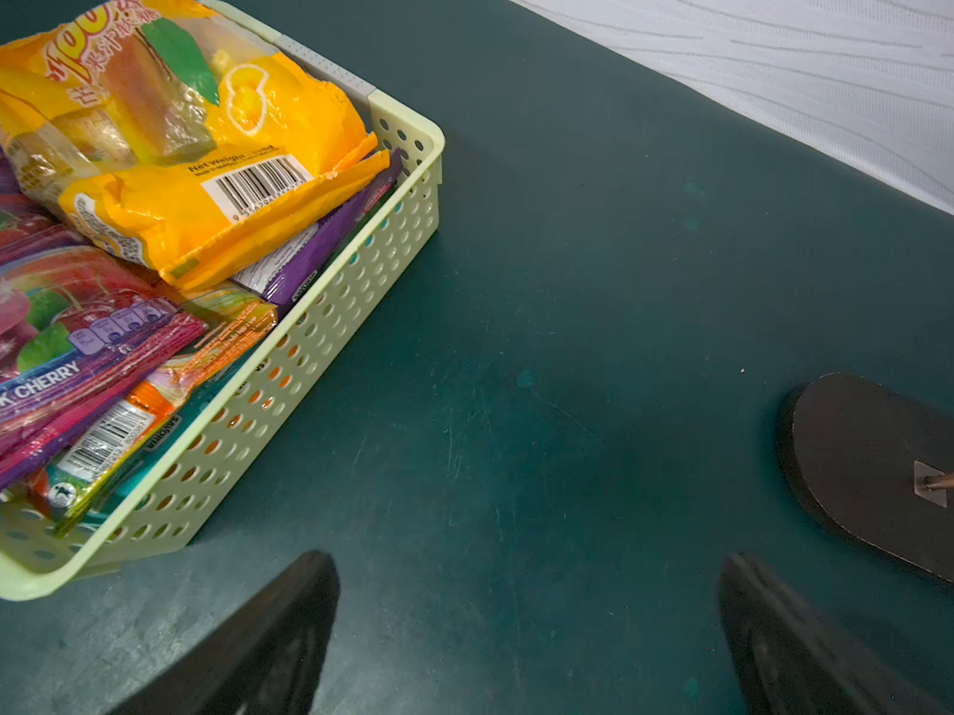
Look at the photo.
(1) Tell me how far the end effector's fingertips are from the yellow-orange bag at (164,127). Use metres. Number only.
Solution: 0.261
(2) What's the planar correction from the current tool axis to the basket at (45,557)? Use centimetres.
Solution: left: 20.6 / down: 6.4
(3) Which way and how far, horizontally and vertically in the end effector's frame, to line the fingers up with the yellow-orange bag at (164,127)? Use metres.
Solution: left: 0.182 / up: 0.091
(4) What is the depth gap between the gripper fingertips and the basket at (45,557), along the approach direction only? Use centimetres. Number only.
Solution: 5.3
